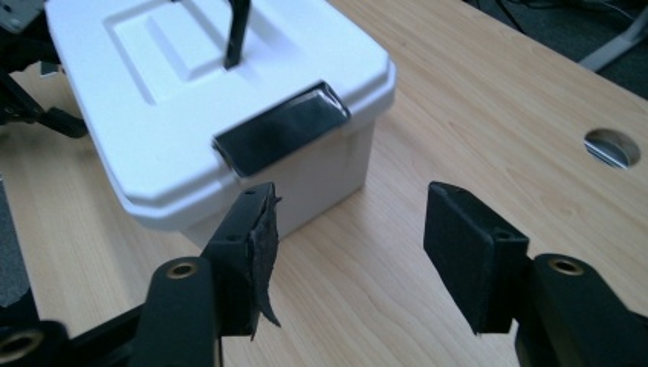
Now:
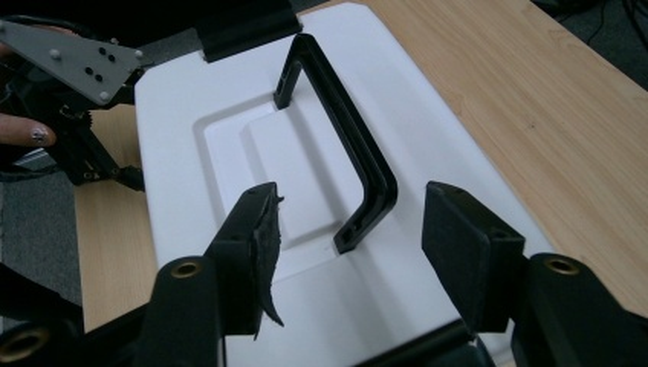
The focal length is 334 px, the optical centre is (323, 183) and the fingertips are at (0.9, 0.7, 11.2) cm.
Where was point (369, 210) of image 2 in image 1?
[236, 20]
